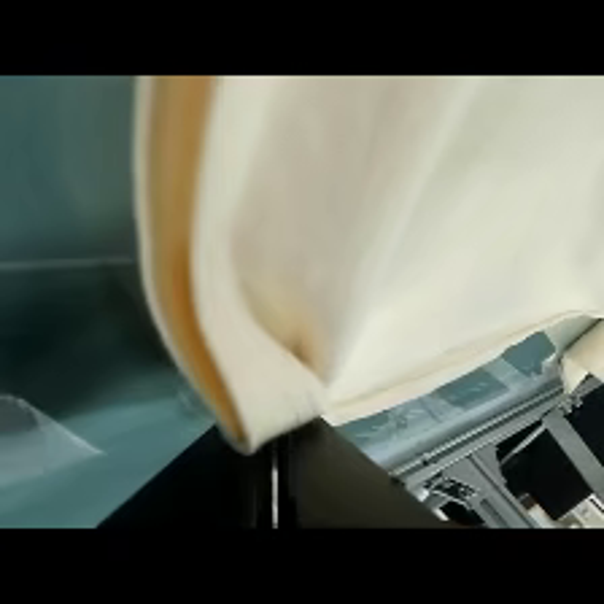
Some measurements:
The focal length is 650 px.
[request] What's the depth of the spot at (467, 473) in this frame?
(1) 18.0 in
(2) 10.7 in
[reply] (1)
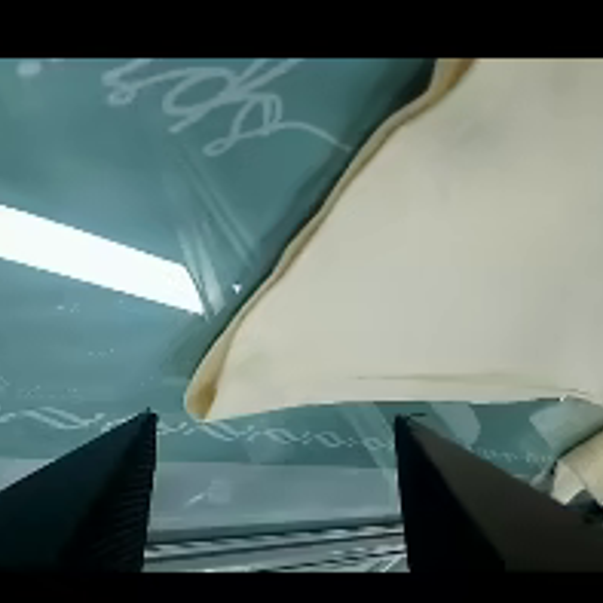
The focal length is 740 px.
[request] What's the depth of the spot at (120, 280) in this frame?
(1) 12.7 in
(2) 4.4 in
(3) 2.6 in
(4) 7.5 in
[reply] (4)
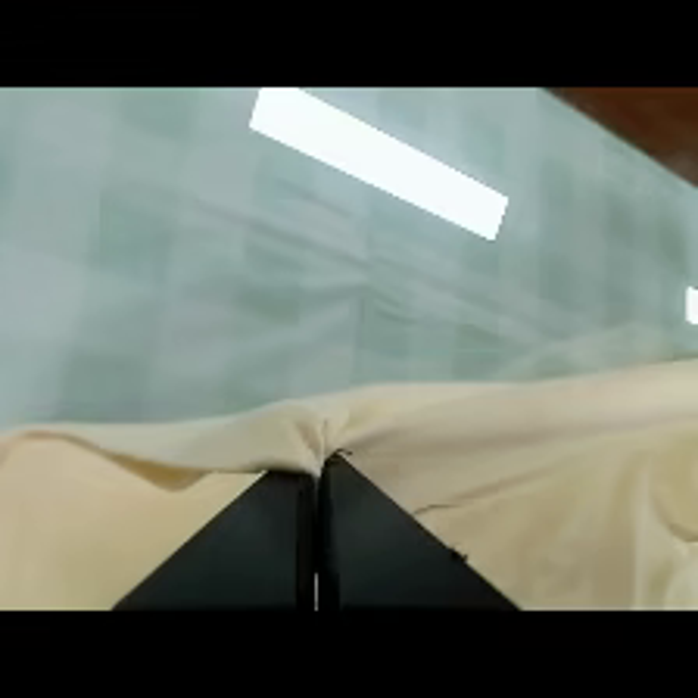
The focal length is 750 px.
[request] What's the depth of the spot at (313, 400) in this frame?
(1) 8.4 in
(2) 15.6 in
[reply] (2)
